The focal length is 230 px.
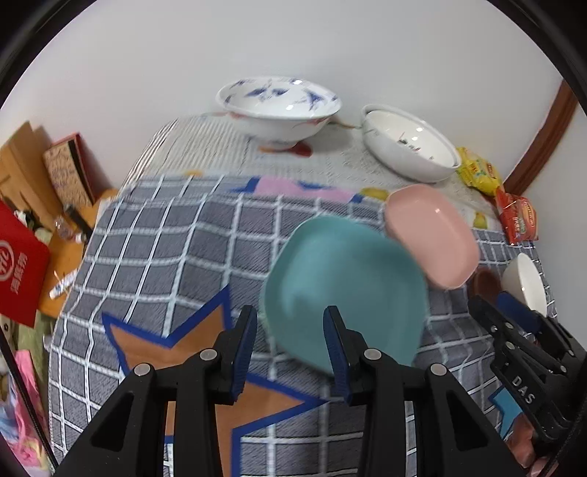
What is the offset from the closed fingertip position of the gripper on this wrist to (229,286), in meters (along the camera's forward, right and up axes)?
(0.064, -0.053, 0.008)

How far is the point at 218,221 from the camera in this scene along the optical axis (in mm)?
222

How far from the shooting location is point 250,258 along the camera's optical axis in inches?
8.44

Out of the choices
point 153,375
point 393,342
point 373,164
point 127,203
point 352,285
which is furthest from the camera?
point 373,164

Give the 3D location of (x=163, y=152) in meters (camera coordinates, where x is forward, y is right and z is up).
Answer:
(0.291, -0.200, 0.163)

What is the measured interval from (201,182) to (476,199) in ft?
1.702

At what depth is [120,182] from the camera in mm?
475

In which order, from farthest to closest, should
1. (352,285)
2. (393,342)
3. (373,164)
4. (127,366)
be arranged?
(373,164), (352,285), (393,342), (127,366)

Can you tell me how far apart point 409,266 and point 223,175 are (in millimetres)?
243

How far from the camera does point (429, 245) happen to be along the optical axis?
250 mm

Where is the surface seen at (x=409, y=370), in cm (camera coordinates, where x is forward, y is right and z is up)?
(6.9, 4.6, -4.4)

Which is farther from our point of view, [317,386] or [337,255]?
[337,255]

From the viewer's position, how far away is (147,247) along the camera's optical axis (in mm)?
200

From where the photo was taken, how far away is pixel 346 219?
218 mm

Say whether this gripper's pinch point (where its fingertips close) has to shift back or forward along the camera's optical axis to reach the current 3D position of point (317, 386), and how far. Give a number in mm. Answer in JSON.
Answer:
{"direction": "forward", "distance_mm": 27}

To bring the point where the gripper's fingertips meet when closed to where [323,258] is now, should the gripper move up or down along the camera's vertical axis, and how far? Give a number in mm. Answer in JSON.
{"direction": "up", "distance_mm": 32}

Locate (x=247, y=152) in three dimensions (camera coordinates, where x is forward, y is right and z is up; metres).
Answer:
(0.307, -0.063, 0.153)

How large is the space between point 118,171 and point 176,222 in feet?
1.486

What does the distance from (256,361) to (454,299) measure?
0.243 metres

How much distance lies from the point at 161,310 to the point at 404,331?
210 millimetres

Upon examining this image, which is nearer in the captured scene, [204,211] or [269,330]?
[269,330]

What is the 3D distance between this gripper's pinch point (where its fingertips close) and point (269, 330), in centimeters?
3.4

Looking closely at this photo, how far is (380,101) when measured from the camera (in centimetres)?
35.0

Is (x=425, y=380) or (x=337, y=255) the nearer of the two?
(x=425, y=380)

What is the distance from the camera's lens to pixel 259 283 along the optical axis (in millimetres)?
205

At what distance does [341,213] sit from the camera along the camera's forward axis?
0.254 metres

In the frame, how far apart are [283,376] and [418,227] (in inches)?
9.55
